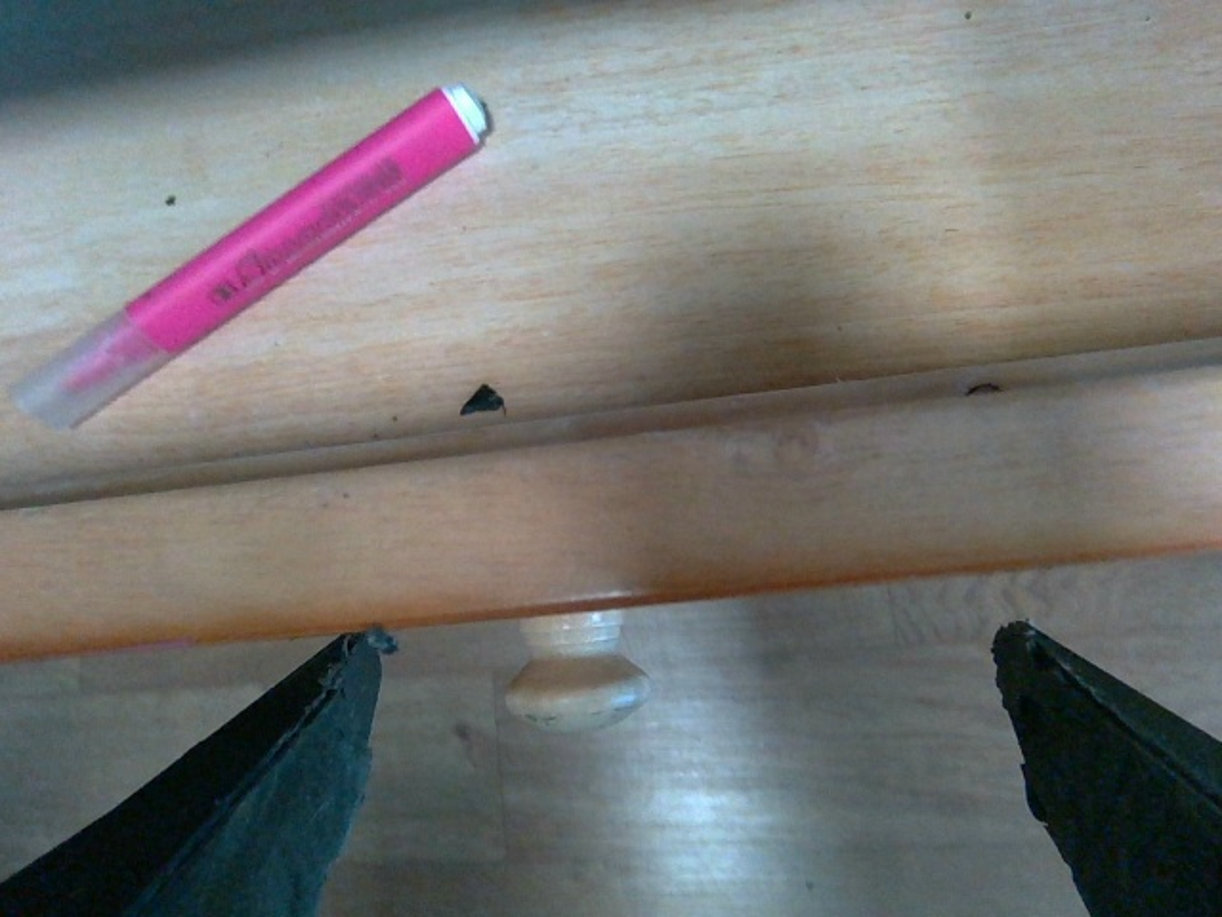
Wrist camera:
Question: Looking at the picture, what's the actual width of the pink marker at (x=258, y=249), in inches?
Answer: 0.7 inches

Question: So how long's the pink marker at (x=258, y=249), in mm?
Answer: 137 millimetres

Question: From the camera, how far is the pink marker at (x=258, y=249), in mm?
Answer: 185 millimetres

